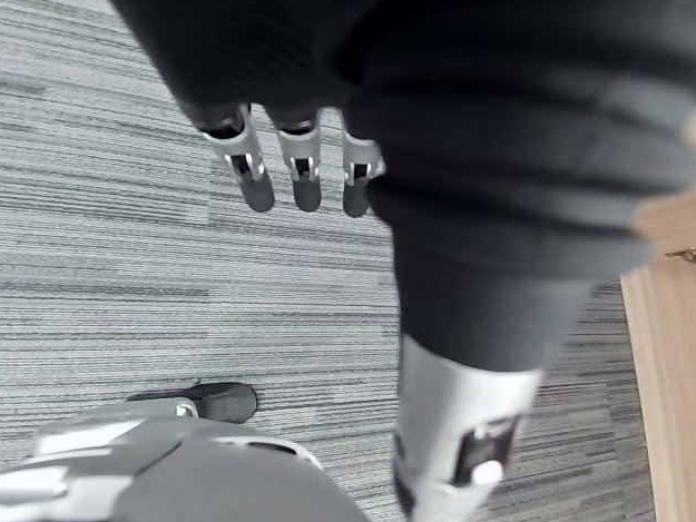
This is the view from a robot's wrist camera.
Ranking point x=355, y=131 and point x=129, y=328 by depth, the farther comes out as point x=129, y=328.
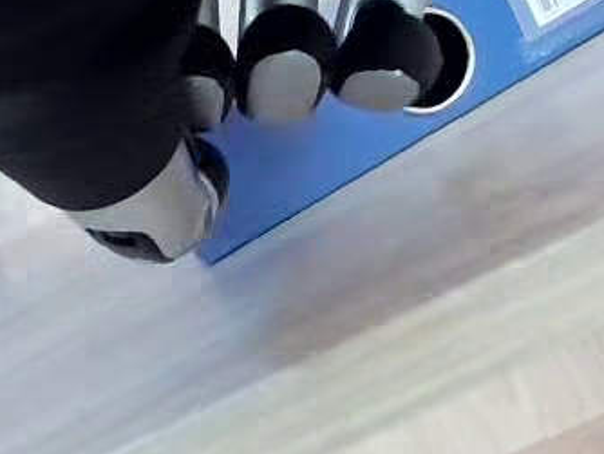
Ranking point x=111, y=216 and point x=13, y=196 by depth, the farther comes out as point x=13, y=196.
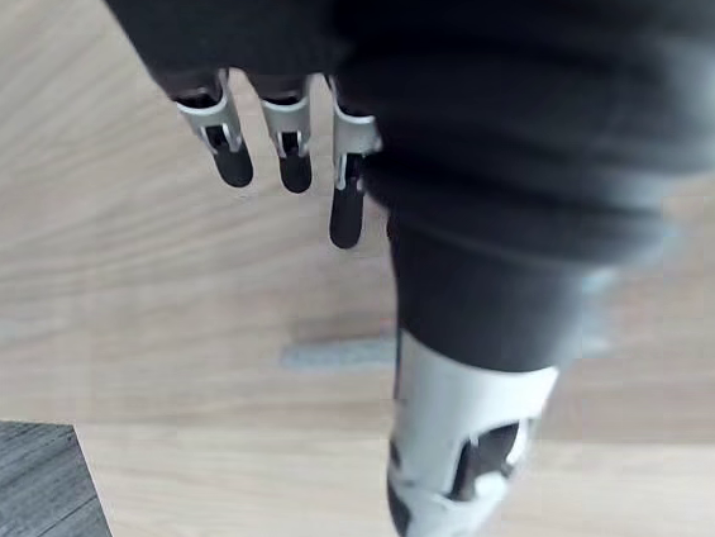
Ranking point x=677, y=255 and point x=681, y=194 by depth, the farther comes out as point x=681, y=194.
